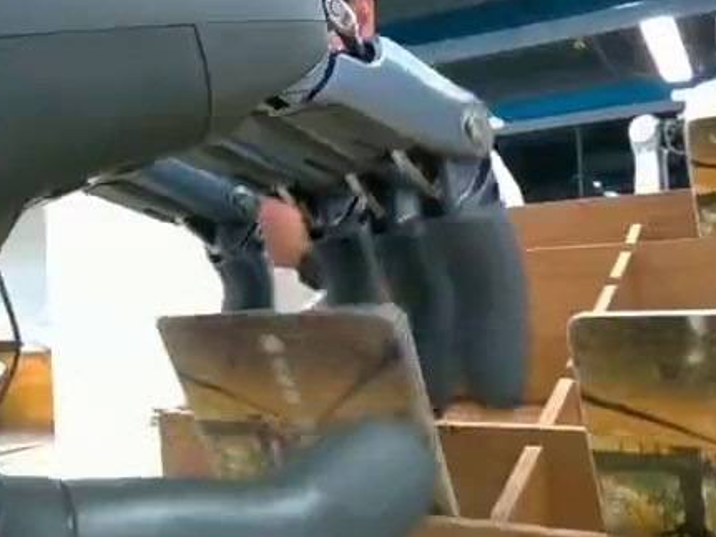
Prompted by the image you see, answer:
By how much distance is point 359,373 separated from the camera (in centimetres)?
11.9

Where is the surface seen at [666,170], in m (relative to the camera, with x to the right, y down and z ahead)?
(0.867, -0.276, 1.962)

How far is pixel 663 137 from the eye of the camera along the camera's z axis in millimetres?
1937

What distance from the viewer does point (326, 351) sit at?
0.121 meters

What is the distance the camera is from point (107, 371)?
1.968ft

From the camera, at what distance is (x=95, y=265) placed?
1.967 ft

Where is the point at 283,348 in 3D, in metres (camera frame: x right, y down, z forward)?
(-0.013, 0.014, 0.125)

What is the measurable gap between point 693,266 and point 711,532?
0.125m

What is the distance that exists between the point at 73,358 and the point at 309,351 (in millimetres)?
505

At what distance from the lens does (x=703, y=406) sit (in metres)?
0.094

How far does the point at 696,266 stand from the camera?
20.9 centimetres

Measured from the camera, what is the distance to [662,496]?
0.340 ft

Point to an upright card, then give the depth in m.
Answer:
(274,378), 0.129 m
